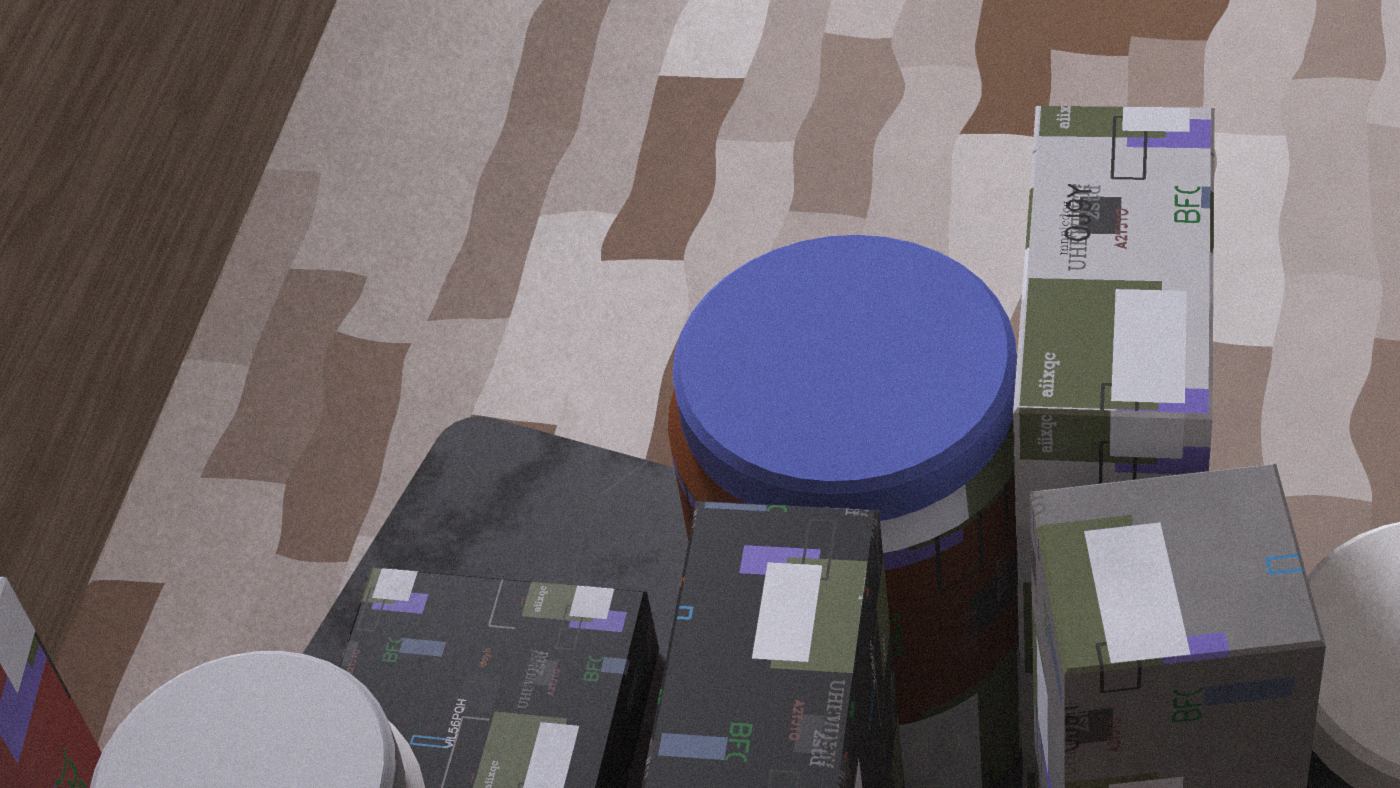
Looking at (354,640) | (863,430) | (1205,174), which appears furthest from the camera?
(354,640)

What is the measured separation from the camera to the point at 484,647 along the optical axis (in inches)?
25.58

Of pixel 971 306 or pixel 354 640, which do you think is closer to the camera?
pixel 971 306

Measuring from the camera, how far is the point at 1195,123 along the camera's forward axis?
0.512 meters

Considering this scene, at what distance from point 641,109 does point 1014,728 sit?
28.3 centimetres

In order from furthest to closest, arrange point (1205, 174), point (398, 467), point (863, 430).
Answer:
point (398, 467) → point (863, 430) → point (1205, 174)

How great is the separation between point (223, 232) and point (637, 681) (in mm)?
929

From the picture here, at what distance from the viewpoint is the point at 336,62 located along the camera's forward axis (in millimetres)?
853

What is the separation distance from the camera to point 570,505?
714 mm

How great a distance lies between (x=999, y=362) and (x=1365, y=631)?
9.6 cm

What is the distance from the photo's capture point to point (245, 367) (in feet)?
2.506

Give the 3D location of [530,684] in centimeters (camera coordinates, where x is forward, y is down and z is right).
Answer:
(64.0, 7.5, -4.4)

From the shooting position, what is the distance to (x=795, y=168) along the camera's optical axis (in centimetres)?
79.4

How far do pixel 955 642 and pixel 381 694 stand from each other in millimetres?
160

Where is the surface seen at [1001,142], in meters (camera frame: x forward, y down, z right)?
(0.791, -0.080, 0.096)

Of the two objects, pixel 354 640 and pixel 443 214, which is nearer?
pixel 354 640

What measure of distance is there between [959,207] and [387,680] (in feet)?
0.808

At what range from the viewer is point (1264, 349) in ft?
2.372

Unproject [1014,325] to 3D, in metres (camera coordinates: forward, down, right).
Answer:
(0.740, -0.020, 0.094)

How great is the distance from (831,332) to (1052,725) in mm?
124

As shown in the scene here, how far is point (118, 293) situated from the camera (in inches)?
54.53

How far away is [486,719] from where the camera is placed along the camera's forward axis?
63.5 cm

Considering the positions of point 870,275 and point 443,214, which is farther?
point 443,214
